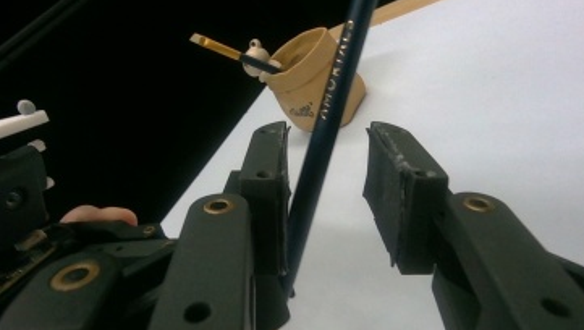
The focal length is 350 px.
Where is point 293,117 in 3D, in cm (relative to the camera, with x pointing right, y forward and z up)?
(0.2, 34.9, 4.7)

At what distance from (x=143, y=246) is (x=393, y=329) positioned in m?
0.124

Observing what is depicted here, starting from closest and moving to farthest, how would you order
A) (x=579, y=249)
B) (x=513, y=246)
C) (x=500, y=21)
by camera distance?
(x=513, y=246), (x=579, y=249), (x=500, y=21)

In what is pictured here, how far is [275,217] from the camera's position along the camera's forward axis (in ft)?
0.269

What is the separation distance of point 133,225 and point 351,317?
0.122 m

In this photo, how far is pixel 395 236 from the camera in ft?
0.279

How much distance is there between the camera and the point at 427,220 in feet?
0.260

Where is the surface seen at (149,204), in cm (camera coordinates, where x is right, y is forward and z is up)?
(-41.4, 104.0, -11.6)

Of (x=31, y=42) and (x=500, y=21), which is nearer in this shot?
(x=500, y=21)

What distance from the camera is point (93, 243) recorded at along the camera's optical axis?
0.153 metres

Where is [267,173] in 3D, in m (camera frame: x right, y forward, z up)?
(-0.005, 0.082, -0.002)

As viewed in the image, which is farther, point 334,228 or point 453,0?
point 453,0

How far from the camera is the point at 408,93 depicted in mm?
299

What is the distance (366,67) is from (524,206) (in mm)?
251

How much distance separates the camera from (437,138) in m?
0.240

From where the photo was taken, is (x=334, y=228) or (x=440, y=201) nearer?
(x=440, y=201)

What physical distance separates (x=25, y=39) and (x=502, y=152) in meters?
1.059

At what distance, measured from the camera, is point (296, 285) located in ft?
0.771

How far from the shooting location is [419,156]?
0.085 meters

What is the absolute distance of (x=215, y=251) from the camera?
6.2 centimetres

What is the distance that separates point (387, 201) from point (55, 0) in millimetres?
1080

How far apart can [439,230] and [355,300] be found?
5.43 inches

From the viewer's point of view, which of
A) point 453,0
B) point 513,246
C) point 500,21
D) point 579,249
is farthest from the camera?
point 453,0
